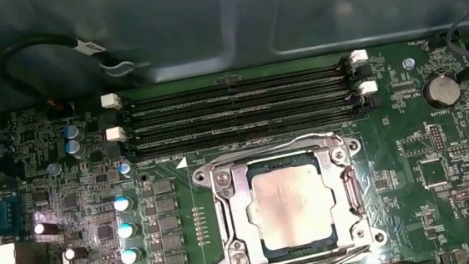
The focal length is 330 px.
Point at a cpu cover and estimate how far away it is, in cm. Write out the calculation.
Position in the image: (234, 217)
Edges: (219, 225), (360, 191)
Span in the image = √((360 − 219)² + (225 − 191)²) = 145 px
Physical span ≈ 8.3 cm
Distance = focal length × physical span ÷ span in the image = 330 × 8.3 ÷ 145 = 18.9 cm
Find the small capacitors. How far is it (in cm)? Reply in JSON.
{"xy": [125, 231], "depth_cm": 17.7}
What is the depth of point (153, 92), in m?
0.20
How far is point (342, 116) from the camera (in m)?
0.20
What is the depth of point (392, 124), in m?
0.21
